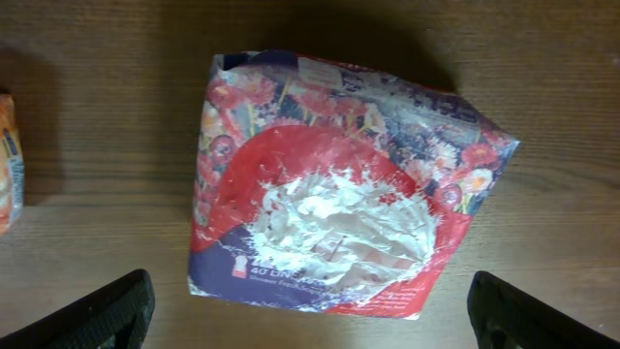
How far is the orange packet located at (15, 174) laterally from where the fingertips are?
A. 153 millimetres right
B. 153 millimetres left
B. 153 millimetres left
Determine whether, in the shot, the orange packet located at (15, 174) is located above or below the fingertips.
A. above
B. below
A. above
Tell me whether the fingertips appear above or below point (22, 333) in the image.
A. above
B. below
A. above
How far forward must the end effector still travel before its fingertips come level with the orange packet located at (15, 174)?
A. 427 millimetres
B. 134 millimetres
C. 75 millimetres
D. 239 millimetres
C. 75 millimetres
